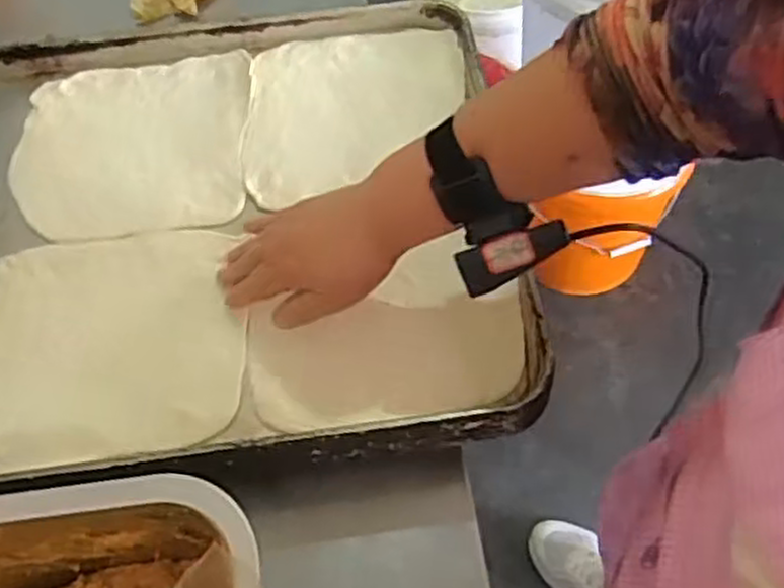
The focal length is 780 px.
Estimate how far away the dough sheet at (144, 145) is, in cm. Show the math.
Edges: (10, 158), (241, 157)
True size ≈ 19.6 cm
Size in pixels = √((241 - 10)² + (158 - 157)²) = 231 px
Distance from the camera = focal length × true size / size in pixels = 780 × 19.6 / 231 = 66.2 cm
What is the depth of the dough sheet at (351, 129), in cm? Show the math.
Edges: (249, 103), (462, 103)
True size ≈ 18.4 cm
Size in pixels = 462 - 249 = 213 px
Distance from the camera = focal length × true size / size in pixels = 780 × 18.4 / 213 = 67.4 cm
